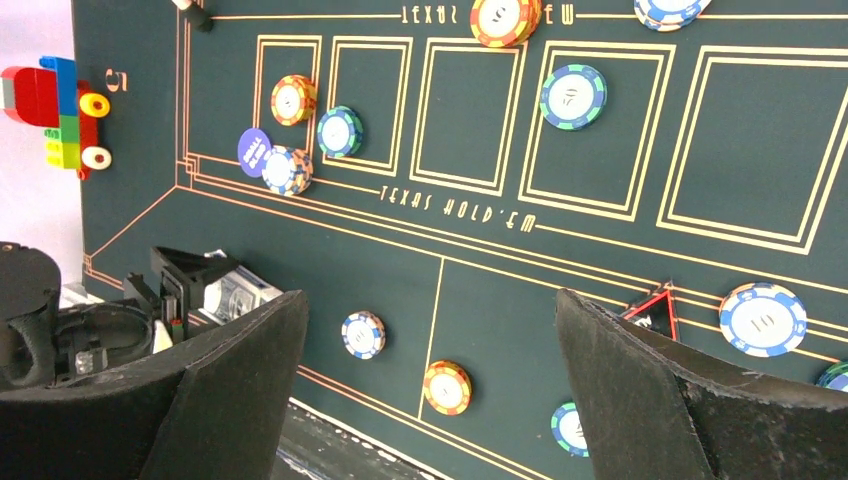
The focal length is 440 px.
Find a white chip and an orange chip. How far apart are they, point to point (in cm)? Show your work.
White chip: at (363, 335), depth ≈ 37.5 cm
Orange chip: at (446, 386), depth ≈ 34.3 cm
Difference in the image plane ≈ 7.8 cm
Depth difference = 37.5 - 34.3 = 3.2 cm
Straight-line distance = √(difference in the image plane² + depth difference²) = √(7.8² + 3.2²) = 8.4 cm
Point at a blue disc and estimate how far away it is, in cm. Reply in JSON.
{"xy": [255, 150], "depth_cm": 42.2}
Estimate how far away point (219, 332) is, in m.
0.103
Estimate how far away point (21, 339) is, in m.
0.270
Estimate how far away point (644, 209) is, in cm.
27.5
